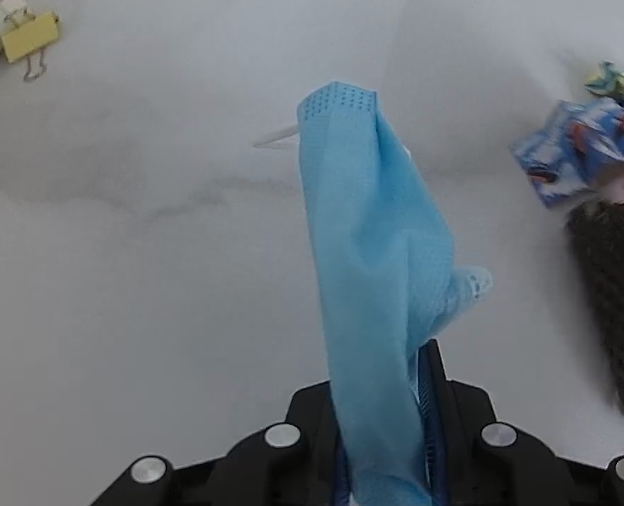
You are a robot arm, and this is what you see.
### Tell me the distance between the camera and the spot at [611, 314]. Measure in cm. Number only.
20.0

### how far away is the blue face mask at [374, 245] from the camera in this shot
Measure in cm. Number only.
8.9

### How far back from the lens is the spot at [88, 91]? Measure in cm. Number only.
26.4

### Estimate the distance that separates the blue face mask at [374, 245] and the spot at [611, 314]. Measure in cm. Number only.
19.2

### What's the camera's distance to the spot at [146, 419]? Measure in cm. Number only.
18.8

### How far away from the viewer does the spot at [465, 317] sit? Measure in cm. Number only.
21.3

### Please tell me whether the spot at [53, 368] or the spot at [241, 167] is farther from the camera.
spot at [241, 167]

